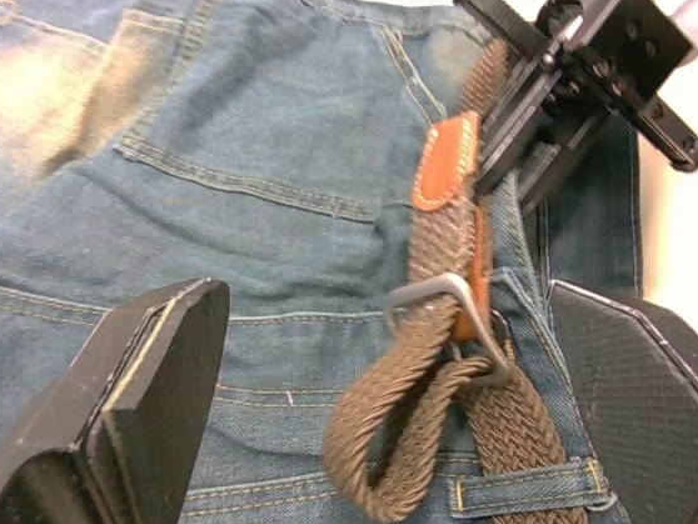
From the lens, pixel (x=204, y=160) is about 27 centimetres away.
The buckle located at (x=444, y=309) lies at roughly 18 centimetres from the camera.
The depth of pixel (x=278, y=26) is 32 centimetres.
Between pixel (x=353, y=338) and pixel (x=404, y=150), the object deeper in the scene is pixel (x=404, y=150).
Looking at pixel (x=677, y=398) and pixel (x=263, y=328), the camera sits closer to pixel (x=677, y=398).
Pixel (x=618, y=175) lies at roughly 23 centimetres from the camera.
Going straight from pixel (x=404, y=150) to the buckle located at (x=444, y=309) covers 12 centimetres.
